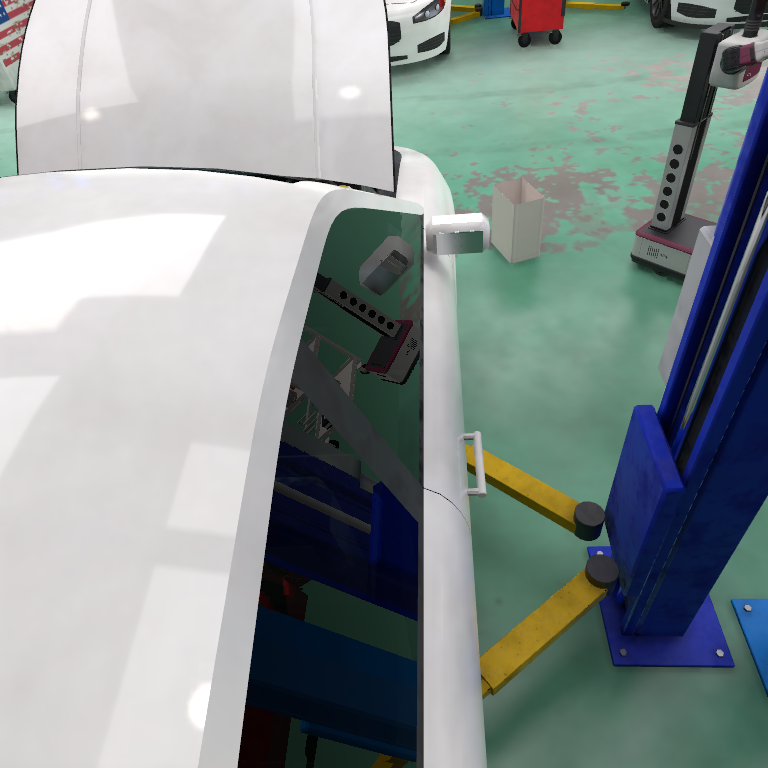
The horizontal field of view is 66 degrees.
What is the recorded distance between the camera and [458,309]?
3.580 metres

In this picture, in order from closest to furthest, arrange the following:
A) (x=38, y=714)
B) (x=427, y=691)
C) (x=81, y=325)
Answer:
1. (x=38, y=714)
2. (x=81, y=325)
3. (x=427, y=691)

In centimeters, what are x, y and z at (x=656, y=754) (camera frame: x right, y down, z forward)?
(85.7, 116.6, 185.6)

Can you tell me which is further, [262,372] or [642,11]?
[642,11]

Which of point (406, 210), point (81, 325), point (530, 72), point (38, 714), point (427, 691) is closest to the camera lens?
point (38, 714)

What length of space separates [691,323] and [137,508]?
1.300 meters

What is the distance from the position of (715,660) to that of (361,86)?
232.1 cm

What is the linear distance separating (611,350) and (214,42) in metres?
2.370

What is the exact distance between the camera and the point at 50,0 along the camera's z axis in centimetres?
223.9

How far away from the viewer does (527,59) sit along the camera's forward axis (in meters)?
6.782

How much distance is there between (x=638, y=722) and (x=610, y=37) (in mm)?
7575

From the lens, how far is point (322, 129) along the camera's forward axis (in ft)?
6.725

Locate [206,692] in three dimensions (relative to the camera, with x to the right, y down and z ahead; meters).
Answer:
(-0.155, 0.269, 0.515)

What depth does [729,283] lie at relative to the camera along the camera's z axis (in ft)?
4.266

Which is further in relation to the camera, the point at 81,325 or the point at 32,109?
the point at 32,109

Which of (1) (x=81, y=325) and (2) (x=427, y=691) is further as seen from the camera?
(2) (x=427, y=691)

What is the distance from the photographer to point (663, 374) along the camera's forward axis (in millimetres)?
1687

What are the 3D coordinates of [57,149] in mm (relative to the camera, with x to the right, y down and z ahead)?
(-1194, -858, 2158)

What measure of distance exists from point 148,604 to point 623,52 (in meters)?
7.790

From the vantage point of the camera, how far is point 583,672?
6.721 feet

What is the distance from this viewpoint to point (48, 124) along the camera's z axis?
7.099 ft

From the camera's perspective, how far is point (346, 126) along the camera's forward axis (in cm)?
204.8

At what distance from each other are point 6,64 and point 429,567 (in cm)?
891.0
